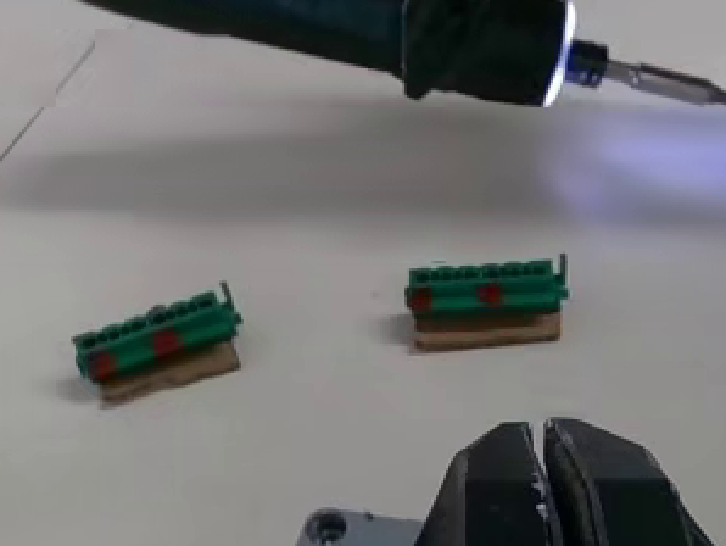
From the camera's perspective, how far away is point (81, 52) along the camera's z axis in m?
0.45

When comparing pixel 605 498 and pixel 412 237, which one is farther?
pixel 412 237

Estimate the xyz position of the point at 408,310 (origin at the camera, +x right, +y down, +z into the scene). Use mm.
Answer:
(14, 12, 294)

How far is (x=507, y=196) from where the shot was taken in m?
0.33

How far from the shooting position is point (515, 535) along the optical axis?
0.226ft

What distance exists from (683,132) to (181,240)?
0.18 m

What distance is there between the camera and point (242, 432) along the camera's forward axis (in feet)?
0.87

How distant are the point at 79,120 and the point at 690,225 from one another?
0.804ft

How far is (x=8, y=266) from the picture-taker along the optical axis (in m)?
0.34

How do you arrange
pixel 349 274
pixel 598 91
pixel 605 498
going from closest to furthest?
pixel 605 498, pixel 349 274, pixel 598 91

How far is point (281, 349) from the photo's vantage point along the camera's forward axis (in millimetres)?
289

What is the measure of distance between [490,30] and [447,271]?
8.1 centimetres

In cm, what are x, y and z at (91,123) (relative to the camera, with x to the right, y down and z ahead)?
(-10.8, -5.9, 40.2)

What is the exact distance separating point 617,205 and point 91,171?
0.640 ft

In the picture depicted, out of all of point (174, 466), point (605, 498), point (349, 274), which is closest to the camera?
point (605, 498)

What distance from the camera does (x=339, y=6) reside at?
1.018 ft

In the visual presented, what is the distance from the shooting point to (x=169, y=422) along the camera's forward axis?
272mm

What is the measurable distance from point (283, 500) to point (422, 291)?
72 mm

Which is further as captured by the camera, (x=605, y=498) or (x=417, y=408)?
(x=417, y=408)

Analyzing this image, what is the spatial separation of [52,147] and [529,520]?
355 mm

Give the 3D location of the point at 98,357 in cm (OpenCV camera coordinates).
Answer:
(-7.4, 2.4, 27.4)

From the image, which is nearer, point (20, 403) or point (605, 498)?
point (605, 498)

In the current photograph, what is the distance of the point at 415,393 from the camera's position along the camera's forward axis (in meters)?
0.27
